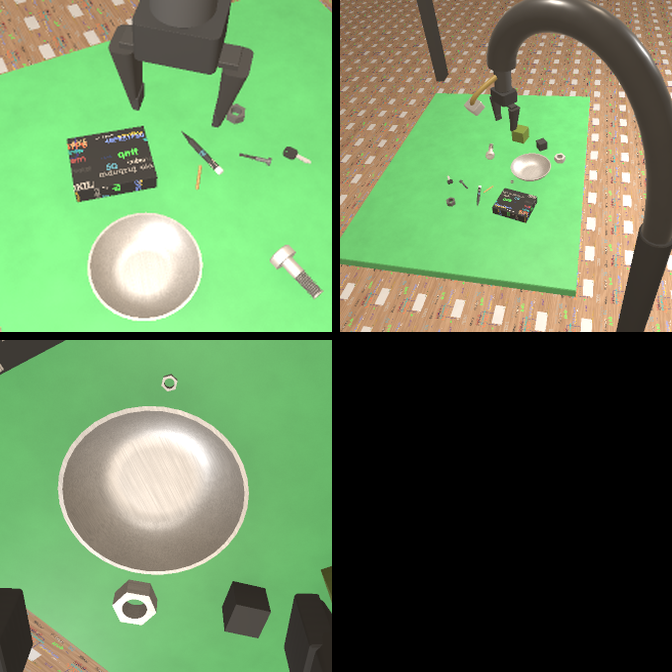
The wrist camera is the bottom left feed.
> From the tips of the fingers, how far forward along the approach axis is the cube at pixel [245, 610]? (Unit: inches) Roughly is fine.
7 inches.
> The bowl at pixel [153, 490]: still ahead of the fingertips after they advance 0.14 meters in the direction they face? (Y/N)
Y.
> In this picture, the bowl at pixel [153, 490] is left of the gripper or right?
Left.
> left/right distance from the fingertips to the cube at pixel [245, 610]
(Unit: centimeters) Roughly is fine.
5 centimeters right.
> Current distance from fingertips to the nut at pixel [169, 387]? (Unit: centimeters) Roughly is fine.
22 centimeters.
